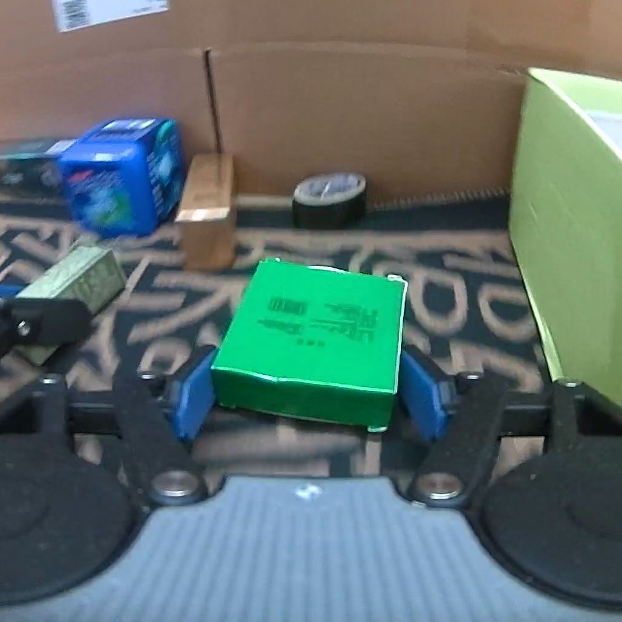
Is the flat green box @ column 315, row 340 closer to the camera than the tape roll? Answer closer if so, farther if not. closer
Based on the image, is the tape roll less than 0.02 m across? no
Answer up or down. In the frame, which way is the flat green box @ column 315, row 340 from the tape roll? down
